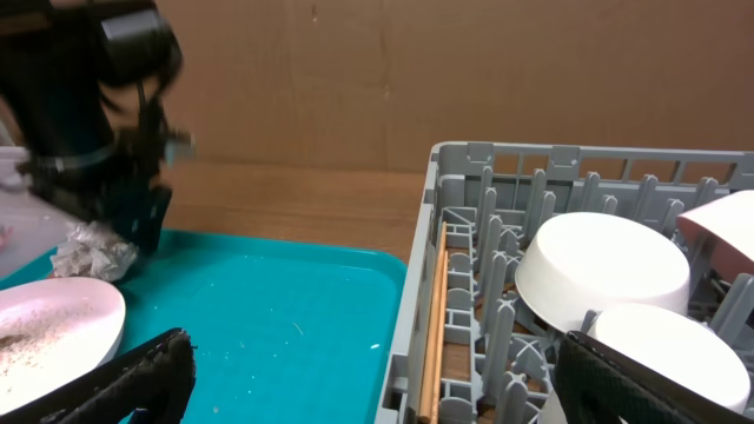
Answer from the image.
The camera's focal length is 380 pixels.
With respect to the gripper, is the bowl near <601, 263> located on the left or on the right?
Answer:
right
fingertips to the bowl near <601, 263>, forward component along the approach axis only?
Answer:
0.148 meters
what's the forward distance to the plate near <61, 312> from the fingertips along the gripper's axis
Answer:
0.199 meters
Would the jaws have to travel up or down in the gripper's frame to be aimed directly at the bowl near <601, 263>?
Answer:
down
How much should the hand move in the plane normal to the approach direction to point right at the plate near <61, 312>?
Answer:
0.283 meters to the left / 0.155 meters down
